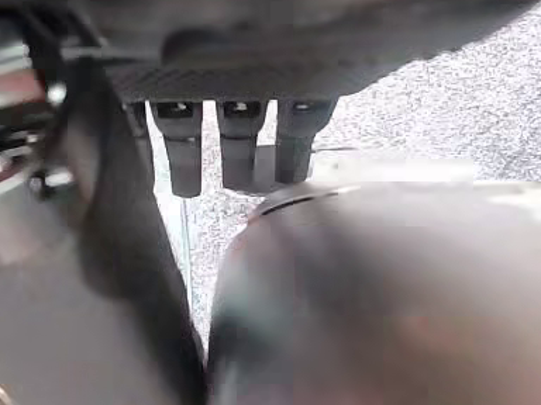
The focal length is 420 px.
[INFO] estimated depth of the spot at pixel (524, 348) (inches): 2.7
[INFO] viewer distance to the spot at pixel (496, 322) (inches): 2.9
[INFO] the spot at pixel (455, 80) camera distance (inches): 30.5
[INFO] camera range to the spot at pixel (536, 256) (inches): 3.5
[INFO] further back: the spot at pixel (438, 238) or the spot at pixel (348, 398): spot at pixel (438, 238)
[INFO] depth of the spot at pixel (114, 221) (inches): 2.3
